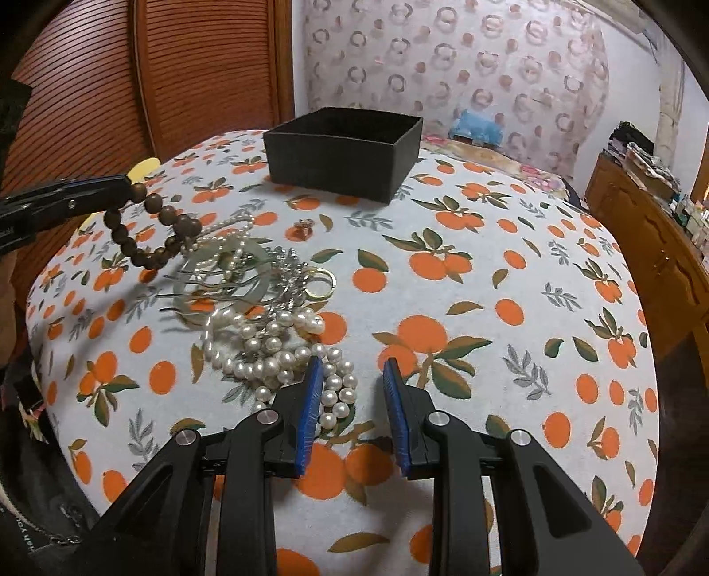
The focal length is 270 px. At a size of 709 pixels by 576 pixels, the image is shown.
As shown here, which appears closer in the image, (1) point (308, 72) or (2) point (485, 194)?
(2) point (485, 194)

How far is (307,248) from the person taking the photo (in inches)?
7.51

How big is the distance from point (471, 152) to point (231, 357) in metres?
1.39

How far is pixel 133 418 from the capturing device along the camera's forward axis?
106 millimetres

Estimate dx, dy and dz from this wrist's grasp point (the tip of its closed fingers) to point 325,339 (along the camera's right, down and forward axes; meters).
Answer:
(-0.016, -0.015, 0.015)

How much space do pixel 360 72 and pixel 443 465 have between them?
7.638ft

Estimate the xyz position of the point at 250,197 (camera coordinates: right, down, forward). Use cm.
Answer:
(-10.1, -9.9, 24.1)

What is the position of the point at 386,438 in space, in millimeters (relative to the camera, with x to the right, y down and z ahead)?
(15, 63, 111)

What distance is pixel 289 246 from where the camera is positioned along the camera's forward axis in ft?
0.63

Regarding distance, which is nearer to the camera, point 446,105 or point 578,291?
point 578,291

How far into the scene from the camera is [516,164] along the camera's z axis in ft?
3.50

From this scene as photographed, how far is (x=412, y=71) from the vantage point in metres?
1.43

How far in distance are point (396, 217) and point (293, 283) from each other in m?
0.10

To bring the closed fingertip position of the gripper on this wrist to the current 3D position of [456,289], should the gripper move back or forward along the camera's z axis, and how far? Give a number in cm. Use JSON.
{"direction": "forward", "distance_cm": 3.8}

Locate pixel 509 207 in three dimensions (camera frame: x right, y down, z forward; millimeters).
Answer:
(163, -96, 240)

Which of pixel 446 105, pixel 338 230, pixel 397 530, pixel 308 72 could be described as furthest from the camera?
pixel 308 72

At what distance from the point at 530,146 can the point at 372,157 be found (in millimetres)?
2044

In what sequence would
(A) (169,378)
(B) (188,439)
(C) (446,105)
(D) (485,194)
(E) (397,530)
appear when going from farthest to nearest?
(C) (446,105), (D) (485,194), (A) (169,378), (E) (397,530), (B) (188,439)

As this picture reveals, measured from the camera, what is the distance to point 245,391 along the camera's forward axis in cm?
12.4

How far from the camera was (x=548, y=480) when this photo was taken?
0.05 meters

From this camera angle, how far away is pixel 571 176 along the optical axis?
140.1 cm

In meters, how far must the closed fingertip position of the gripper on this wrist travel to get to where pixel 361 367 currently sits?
0.006

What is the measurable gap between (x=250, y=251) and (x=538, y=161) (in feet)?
7.12

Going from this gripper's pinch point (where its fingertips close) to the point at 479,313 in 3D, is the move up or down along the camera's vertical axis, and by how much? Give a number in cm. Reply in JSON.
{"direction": "up", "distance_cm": 2.7}

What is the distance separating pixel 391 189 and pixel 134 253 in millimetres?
207

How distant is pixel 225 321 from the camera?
0.14 metres
